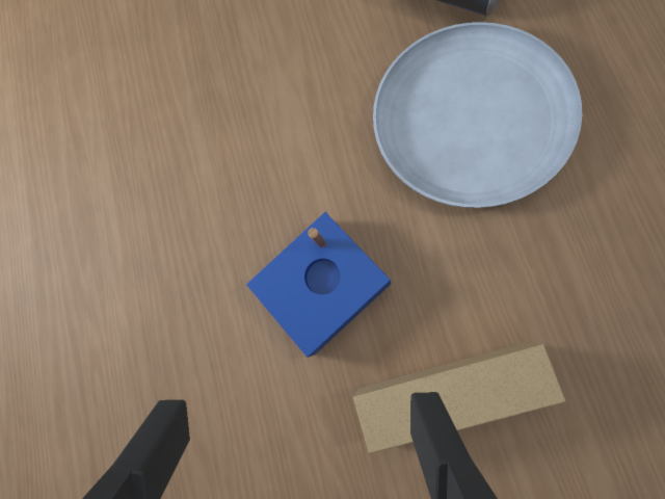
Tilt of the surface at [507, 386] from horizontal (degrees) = 0
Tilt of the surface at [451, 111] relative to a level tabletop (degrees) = 0
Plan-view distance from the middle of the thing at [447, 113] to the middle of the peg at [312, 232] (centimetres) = 19.5
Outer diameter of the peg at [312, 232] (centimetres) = 0.8
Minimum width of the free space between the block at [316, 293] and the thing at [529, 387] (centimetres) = 5.1
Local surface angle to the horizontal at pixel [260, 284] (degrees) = 0
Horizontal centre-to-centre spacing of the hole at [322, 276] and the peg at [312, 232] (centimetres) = 3.1
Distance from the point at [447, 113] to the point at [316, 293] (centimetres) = 22.6
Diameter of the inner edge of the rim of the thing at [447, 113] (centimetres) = 18.8
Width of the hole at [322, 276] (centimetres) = 3.4
